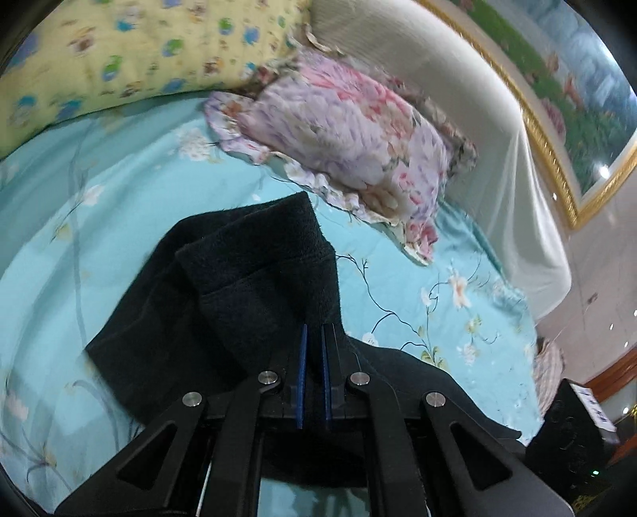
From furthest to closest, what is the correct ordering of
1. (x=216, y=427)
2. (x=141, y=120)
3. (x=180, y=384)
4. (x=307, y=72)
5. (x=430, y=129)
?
(x=430, y=129)
(x=307, y=72)
(x=141, y=120)
(x=180, y=384)
(x=216, y=427)

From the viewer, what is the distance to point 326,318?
13.0 cm

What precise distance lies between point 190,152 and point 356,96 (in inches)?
10.73

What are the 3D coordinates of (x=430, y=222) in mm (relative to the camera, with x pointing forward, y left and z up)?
(451, -237, 89)

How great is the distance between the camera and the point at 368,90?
32.5 cm

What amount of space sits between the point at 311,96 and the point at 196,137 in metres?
0.181

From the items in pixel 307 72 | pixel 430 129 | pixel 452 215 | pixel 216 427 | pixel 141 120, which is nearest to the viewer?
pixel 216 427

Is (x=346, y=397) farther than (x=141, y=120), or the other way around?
(x=141, y=120)

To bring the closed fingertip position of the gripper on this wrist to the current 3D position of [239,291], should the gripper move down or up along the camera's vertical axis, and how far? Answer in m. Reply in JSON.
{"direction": "up", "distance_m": 0.021}

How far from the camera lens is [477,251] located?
55.0cm

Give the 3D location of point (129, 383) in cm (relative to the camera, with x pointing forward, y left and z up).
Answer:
(10.1, 10.7, -6.8)

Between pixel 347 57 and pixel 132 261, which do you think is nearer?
pixel 132 261

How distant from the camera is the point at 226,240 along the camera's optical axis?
13.1 cm

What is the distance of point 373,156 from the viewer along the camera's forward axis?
0.344m

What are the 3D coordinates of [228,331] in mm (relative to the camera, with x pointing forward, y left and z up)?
(132, 49, -37)

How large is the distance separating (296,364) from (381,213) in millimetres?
355

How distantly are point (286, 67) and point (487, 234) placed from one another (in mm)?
622

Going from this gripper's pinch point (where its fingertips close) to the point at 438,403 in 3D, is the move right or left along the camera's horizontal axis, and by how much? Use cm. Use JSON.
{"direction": "right", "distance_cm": 4.0}

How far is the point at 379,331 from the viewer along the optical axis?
28.5cm

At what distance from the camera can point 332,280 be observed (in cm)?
13.7

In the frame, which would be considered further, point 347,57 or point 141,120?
point 347,57

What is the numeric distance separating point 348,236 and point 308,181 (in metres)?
0.097

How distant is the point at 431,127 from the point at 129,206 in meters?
0.478

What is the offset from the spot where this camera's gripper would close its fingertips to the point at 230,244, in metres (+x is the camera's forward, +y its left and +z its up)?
(0.001, 0.046, 0.047)

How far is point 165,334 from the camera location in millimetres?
127

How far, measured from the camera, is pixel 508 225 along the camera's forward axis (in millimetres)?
511

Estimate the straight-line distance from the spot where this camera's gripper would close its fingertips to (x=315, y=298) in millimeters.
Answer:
18
